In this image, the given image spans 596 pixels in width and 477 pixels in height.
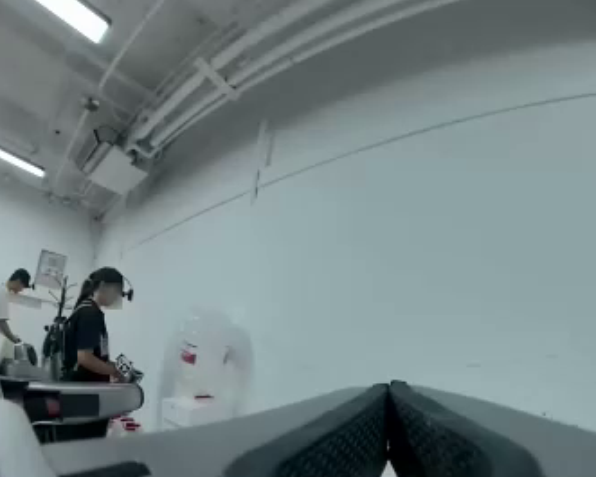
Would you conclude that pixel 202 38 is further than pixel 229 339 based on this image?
Yes

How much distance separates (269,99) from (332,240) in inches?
61.84

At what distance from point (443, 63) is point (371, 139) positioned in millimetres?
639

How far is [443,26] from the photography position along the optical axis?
1.346m

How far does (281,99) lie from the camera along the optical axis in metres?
2.118

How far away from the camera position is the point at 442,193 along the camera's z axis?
1011mm

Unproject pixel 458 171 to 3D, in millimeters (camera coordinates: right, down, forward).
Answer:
(660, -296, 992)

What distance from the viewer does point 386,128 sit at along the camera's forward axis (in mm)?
1324

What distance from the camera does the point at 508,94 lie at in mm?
930

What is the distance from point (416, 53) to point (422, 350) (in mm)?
1699

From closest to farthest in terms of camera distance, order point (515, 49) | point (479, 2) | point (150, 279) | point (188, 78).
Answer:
point (515, 49) → point (479, 2) → point (188, 78) → point (150, 279)

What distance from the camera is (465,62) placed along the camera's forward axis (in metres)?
1.147

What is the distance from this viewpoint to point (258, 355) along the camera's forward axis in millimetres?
1388

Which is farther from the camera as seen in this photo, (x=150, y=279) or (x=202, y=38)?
(x=150, y=279)

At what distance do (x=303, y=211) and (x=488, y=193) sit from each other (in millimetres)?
943

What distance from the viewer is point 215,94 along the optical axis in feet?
6.034

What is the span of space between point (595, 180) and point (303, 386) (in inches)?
59.36

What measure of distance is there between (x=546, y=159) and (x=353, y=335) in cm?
109.4

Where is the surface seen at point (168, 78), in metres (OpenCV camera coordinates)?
(-1.193, -1.353, 2.233)

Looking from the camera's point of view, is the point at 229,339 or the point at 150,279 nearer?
the point at 229,339

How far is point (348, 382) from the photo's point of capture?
1025 millimetres

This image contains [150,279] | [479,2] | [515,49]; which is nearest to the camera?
[515,49]

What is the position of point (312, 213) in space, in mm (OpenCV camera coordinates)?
(73, -133, 1452)
